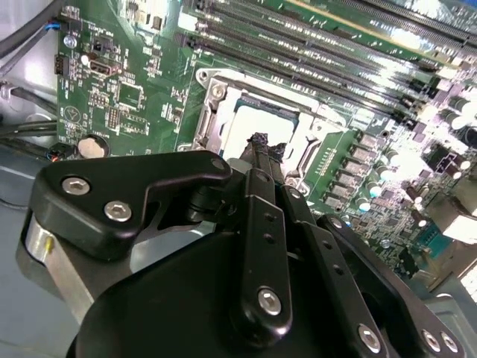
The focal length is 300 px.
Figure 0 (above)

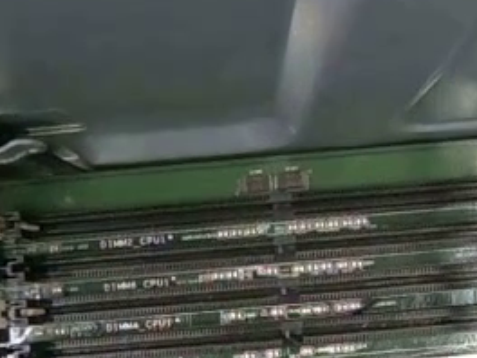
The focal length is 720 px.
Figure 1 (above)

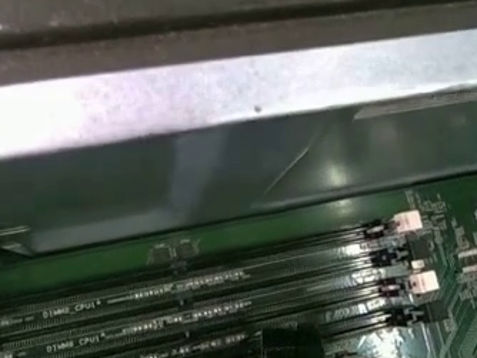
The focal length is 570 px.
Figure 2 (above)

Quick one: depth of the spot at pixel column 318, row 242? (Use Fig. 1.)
Approx. 6.9in

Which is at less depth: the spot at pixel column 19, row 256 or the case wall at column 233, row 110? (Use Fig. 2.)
The case wall at column 233, row 110

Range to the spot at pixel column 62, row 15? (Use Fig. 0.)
Approx. 7.1in

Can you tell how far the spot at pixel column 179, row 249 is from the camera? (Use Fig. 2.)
Approx. 7.7in

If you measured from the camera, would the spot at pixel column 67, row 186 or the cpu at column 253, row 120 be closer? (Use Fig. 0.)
The spot at pixel column 67, row 186

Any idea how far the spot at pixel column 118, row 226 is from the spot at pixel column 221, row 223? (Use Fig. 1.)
Approx. 1.0in

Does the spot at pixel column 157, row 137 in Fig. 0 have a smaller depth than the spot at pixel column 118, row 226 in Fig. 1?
Nope

